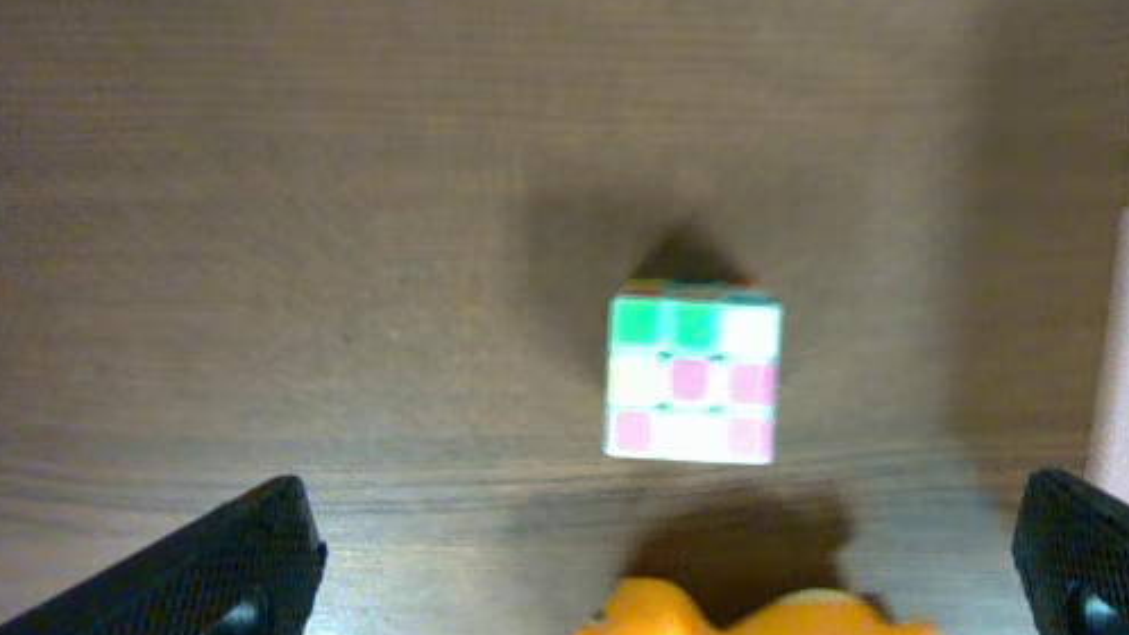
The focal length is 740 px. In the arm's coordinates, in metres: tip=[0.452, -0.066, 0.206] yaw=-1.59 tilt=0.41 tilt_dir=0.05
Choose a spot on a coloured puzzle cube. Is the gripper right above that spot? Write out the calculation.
Coloured puzzle cube: at (690, 329)
Where the gripper would land: (685, 331)
Offset right in the picture ≈ 0.002 m
Offset up in the picture ≈ 0.001 m
Picture right, in the arm's axes = (cos(yaw), sin(yaw)) = (cos(-1.59), sin(-1.59)) = (-0.019, -1.000)
Picture up, in the arm's axes = (-sin(yaw), cos(yaw)) = (1.000, -0.019)
Move = offset right × picture right + offset up × picture up = 0.002 × (-0.019, -1.000) + 0.001 × (1.000, -0.019) = (0.001, -0.002) m
Target = tip + move = (0.452, -0.066) + (0.001, -0.002) = (0.453, -0.068) m
Distance to move = √(0.001² + (-0.002)²) = 0.002 m
Lined up (within 0.02 m)? 0.002 < 0.02, so yes
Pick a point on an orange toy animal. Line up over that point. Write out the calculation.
Orange toy animal: at (817, 624)
Where the gripper would land: (685, 331)
Offset right in the picture ≈ 0.050 m
Offset up in the picture ≈ -0.111 m
Picture right, in the arm's axes = (cos(yaw), sin(yaw)) = (cos(-1.59), sin(-1.59)) = (-0.019, -1.000)
Picture up, in the arm's axes = (-sin(yaw), cos(yaw)) = (1.000, -0.019)
Move = offset right × picture right + offset up × picture up = 0.050 × (-0.019, -1.000) + (-0.111) × (1.000, -0.019) = (-0.112, -0.048) m
Target = tip + move = (0.452, -0.066) + (-0.112, -0.048) = (0.340, -0.114) m
Distance to move = √((-0.112)² + (-0.048)²) = 0.122 m
Lined up to begin with (within 0.02 m)? 0.122 ≥ 0.02, so no
